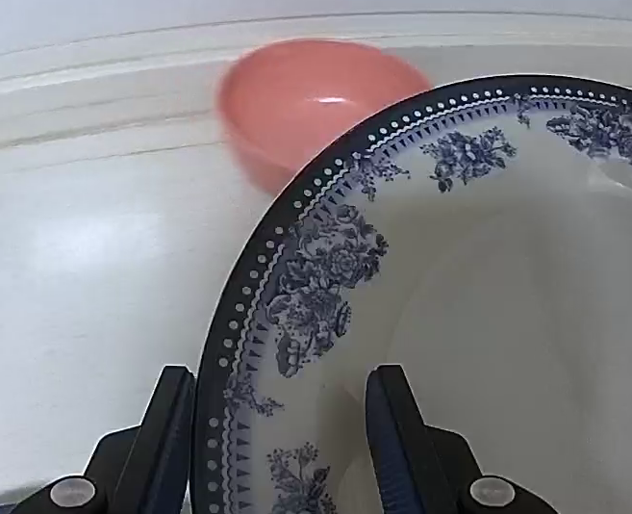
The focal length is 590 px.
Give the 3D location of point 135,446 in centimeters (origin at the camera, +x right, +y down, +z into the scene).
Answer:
(-3.0, 3.2, 9.1)

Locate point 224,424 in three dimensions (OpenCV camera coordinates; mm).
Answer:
(-18, 34, 116)

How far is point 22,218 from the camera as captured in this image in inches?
12.33

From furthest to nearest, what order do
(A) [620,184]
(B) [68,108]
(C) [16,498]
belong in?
(B) [68,108], (C) [16,498], (A) [620,184]

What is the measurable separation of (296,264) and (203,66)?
0.827 feet

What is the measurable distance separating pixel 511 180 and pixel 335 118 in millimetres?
217

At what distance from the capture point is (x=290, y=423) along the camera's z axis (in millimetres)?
121

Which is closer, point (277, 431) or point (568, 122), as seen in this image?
point (277, 431)

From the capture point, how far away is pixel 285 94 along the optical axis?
13.81 inches

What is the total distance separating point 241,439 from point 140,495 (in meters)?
0.038

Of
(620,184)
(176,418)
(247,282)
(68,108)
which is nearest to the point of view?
(176,418)

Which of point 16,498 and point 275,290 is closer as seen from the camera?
point 275,290

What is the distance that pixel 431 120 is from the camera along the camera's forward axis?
0.535ft

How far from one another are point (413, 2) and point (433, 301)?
281 millimetres

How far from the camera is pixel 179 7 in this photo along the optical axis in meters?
0.326

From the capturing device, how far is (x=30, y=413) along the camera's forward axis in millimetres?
241

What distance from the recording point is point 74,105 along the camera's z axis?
0.343 metres

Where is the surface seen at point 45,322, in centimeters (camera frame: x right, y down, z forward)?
(-13.4, 3.4, 27.2)

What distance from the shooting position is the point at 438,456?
3.55 inches

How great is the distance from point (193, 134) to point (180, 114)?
17mm

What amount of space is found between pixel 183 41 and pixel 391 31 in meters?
0.138

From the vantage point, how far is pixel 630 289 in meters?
0.156
